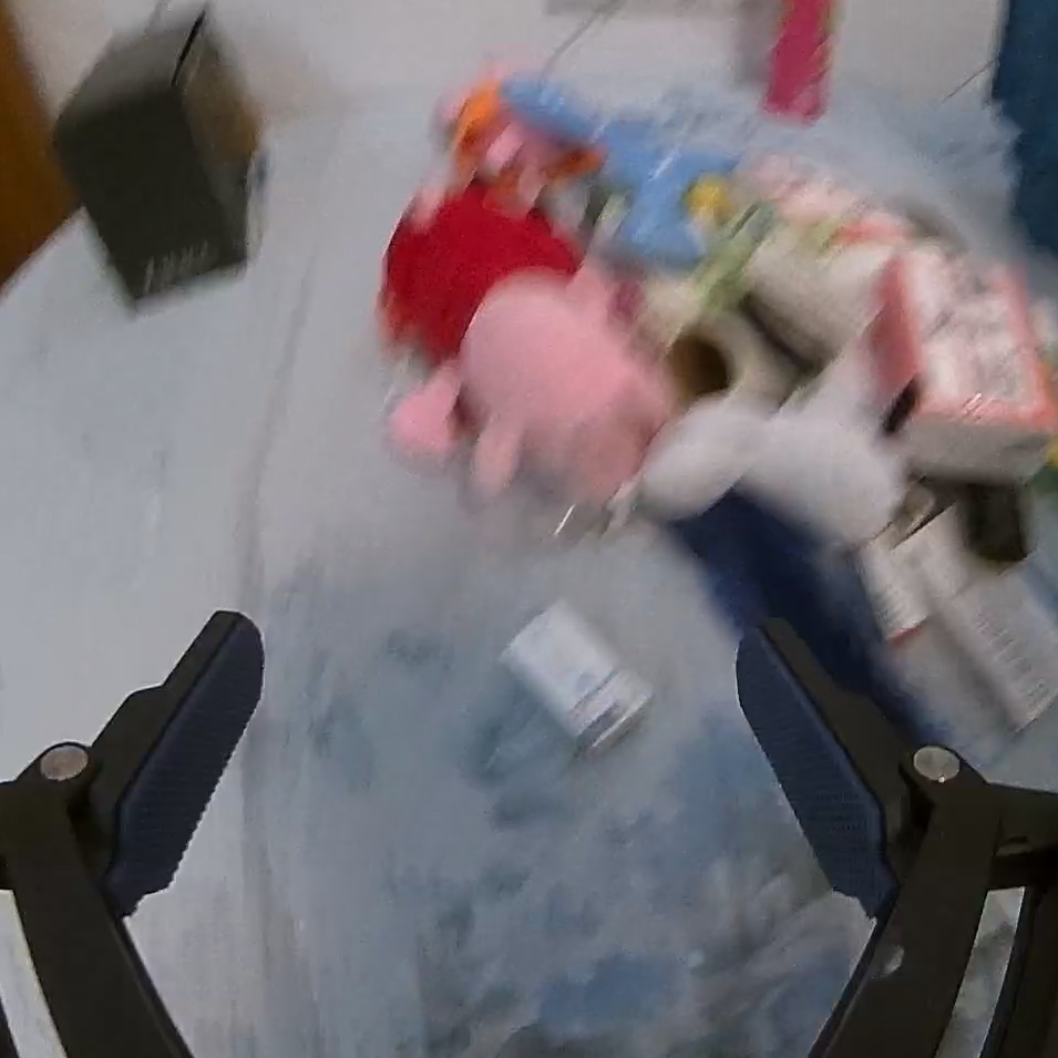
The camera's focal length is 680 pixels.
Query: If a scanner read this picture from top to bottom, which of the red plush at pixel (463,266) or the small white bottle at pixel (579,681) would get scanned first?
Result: the red plush
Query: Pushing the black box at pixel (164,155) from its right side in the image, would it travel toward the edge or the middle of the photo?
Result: the edge
